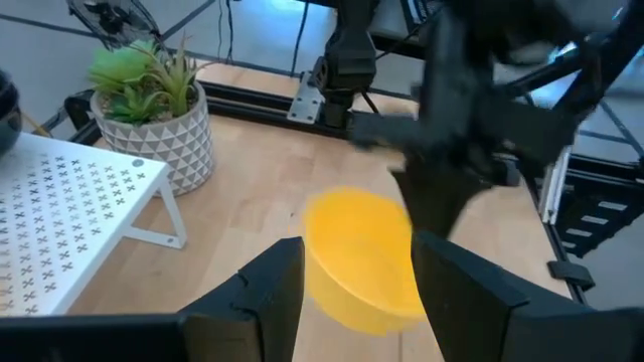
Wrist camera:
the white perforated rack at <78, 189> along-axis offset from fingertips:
6.5 inches
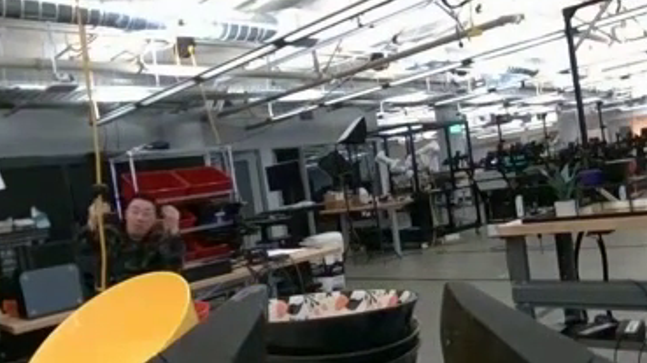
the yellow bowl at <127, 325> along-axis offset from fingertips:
9.5 inches
